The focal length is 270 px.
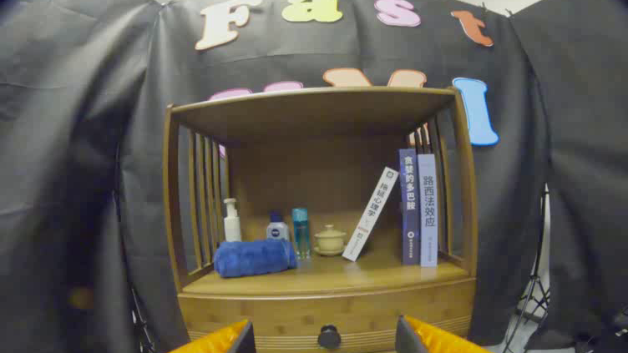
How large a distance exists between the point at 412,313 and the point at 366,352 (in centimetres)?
12.0

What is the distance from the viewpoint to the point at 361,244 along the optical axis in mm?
593

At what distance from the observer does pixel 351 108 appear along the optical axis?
55.2 centimetres

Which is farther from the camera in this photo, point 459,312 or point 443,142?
point 443,142

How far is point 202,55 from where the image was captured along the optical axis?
885 millimetres

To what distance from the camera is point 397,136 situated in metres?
0.79

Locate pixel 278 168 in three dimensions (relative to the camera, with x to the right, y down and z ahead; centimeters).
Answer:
(-10.3, -2.7, 79.3)

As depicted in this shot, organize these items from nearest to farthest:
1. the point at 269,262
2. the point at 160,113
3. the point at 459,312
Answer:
the point at 459,312 < the point at 269,262 < the point at 160,113

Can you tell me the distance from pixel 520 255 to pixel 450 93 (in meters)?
0.89

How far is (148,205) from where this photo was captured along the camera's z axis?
75.0 centimetres

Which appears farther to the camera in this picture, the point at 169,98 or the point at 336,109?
the point at 169,98

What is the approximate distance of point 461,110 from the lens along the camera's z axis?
459mm

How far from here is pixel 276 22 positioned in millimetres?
913

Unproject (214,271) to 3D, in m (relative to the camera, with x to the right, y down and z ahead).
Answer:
(-0.228, 0.236, 0.550)

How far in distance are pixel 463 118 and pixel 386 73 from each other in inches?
20.02

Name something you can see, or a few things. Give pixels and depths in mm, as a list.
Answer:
- small lidded cup [330,239]: 661 mm
- counter [321,275]: 497 mm
- drawer [327,317]: 394 mm

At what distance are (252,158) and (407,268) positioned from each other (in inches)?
21.62

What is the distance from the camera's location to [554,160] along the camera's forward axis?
82.8cm
